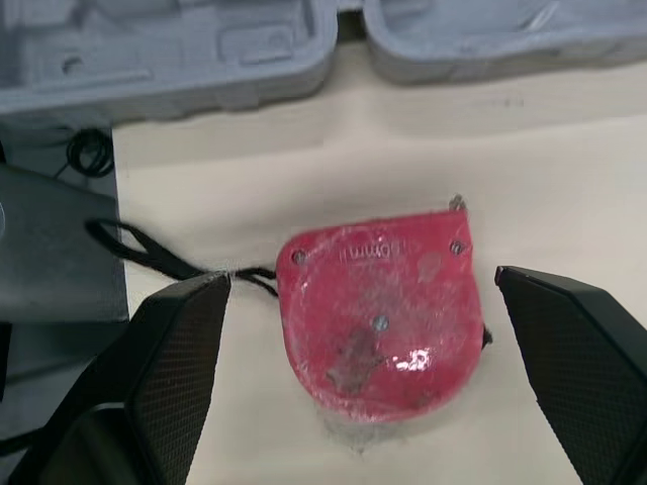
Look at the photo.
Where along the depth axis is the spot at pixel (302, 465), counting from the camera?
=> Approx. 120 mm.
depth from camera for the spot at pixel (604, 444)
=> Approx. 65 mm.
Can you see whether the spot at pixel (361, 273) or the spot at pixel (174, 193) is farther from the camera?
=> The spot at pixel (174, 193).
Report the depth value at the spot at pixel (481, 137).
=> Approx. 135 mm.
